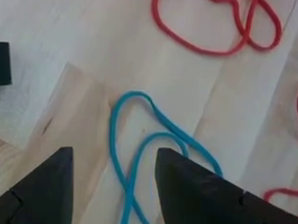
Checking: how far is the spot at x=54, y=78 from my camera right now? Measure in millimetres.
The spot at x=54, y=78 sits about 164 millimetres away.
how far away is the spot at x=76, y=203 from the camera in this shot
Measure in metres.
Estimated at 0.173 metres.
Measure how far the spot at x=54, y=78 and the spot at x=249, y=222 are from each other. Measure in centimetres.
Estimated: 12.3 centimetres.
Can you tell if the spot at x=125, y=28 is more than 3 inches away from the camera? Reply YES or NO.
YES
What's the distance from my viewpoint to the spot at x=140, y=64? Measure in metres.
Depth: 0.189 metres.
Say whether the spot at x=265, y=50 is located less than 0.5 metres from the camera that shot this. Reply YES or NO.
YES
